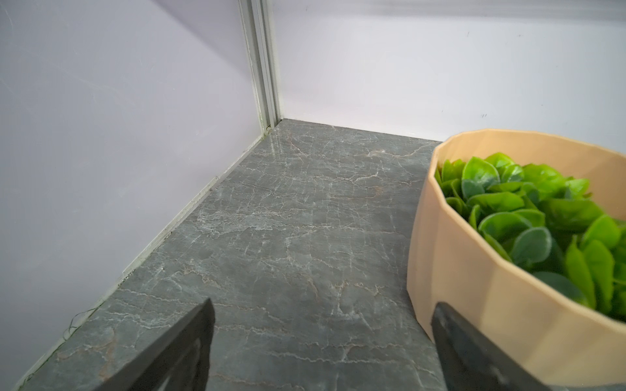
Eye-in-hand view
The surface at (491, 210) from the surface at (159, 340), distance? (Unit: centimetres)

14.4 cm.

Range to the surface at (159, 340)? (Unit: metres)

0.072 m.

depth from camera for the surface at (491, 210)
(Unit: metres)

0.106 m.

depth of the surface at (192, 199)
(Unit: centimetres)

30.8 cm.

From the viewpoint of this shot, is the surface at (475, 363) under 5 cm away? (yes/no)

No.

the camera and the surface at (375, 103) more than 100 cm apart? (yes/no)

No.

